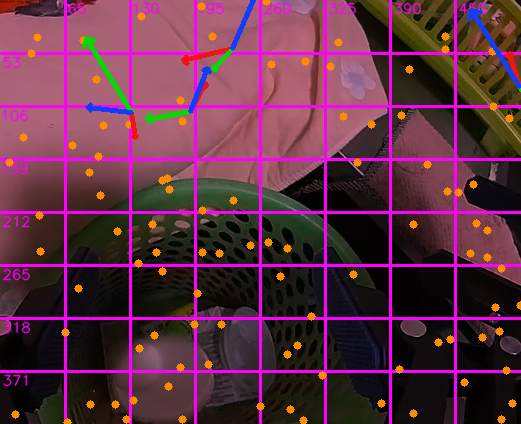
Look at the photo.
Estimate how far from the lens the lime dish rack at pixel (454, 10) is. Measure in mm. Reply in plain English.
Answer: Somewhere near 351 mm.
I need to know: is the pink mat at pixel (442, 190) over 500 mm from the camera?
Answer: No.
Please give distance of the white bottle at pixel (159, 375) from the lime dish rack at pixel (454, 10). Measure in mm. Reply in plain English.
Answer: Approximately 529 mm.
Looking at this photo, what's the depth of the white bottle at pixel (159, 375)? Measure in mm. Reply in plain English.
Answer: Roughly 352 mm.
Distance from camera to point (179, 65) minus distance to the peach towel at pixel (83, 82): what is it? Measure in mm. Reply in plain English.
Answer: About 40 mm further away.
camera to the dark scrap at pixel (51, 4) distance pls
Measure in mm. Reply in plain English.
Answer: Depth: 243 mm.
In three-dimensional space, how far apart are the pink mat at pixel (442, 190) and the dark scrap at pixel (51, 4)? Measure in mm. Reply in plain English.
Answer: The distance is about 415 mm.
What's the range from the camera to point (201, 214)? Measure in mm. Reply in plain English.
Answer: 310 mm, roughly.
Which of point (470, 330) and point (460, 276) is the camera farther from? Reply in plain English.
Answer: Point (470, 330) is further away.
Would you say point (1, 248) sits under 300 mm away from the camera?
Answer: Yes.
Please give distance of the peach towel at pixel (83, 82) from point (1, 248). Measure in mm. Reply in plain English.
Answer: roughly 137 mm
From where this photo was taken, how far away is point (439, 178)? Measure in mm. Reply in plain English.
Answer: Approximately 358 mm.
